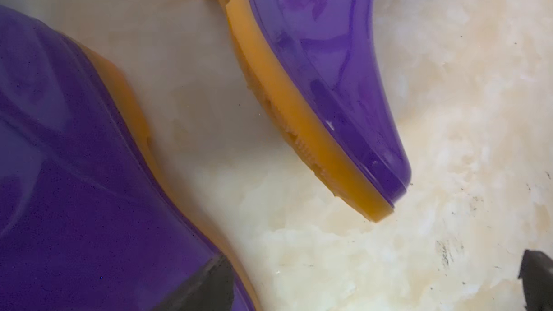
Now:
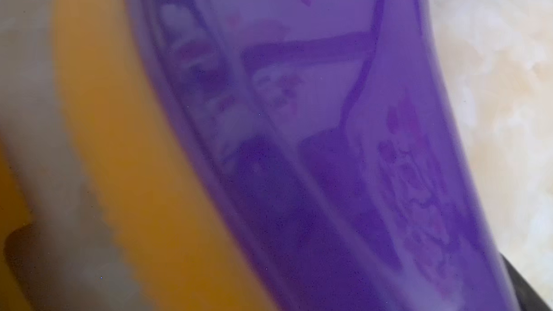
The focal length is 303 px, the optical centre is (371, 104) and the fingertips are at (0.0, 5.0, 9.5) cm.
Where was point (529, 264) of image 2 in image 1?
[435, 178]
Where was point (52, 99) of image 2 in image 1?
[158, 70]
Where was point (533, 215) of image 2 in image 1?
[439, 151]
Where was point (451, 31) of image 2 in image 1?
[394, 41]
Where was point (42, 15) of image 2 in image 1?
[153, 21]
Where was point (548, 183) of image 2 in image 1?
[449, 133]
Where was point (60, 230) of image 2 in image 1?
[163, 143]
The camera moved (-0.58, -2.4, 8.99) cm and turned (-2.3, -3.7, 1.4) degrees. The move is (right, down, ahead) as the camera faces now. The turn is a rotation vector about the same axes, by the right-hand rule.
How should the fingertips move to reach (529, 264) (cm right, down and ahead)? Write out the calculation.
Match in image 1: (435, 178)
Lens distortion: small
With the camera's turn undone = (435, 178) rotated by (2.3, 3.7, -1.4) degrees = (457, 164)
Shift in y = 164 - 264 = -100 px
Pixels from centre = 164 - 104 = 60 px
Depth = (focal length * move down - pixels from centre * move ahead) / shift = (303 * (-2.4) - 60 * 8.99) / (-100) = (-727.2 - 539.4) / (-100) = -1266.6 / (-100) = 12.7 cm
Right of the camera: about 6.6 cm
Down from the camera: about 6.3 cm
From the fingertips = (right, down, depth) - fingertips = (6.6, 6.3, 12.7) - (0.0, 5.0, 9.5) = (6.6, 1.3, 3.2) cm
Would the fingertips close on that exact spot? no
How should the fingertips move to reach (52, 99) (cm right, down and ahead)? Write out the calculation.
Match in image 1: (158, 70)
Lens distortion: small
With the camera's turn undone = (158, 70) rotated by (2.3, 3.7, -1.4) degrees = (184, 64)
Shift in x = 184 - 52 = 132 px
Pixels from centre = 184 - 371 = -187 px
Depth = (focal length * move right - pixels from centre * move ahead) / shift = (303 * (-0.58) - (-187) * 8.99) / 132 = (-175.74 - (-1681.13)) / 132 = 1505.39 / 132 = 11.4 cm
Right of the camera = (x - centre x) * depth / focal length = (52 - 371) * 11.4 / 303 = -12.0 cm
Down from the camera = (y - centre y) * depth / focal length = (99 - 104) * 11.4 / 303 = -0.2 cm
From the fingertips = (right, down, depth) - fingertips = (-12.0, -0.2, 11.4) - (0.0, 5.0, 9.5) = (-12.0, -5.2, 1.9) cm
Would the fingertips close on that exact spot? no
